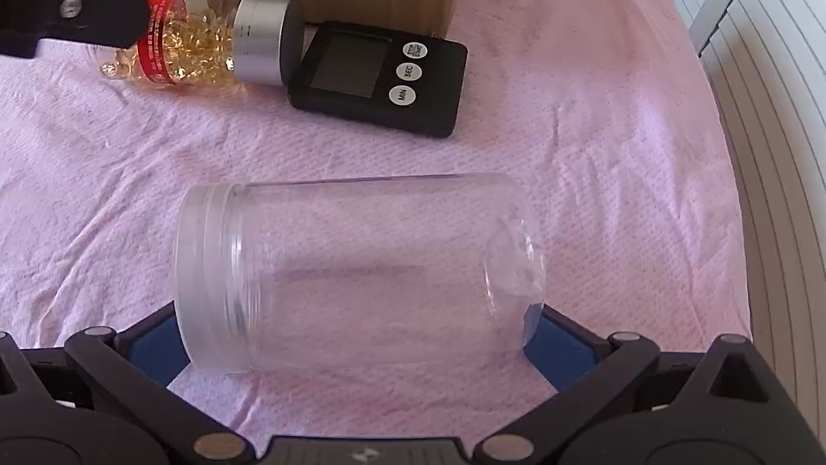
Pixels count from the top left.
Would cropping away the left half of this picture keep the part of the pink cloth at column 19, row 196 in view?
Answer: no
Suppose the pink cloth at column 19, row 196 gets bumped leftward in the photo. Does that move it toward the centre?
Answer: no
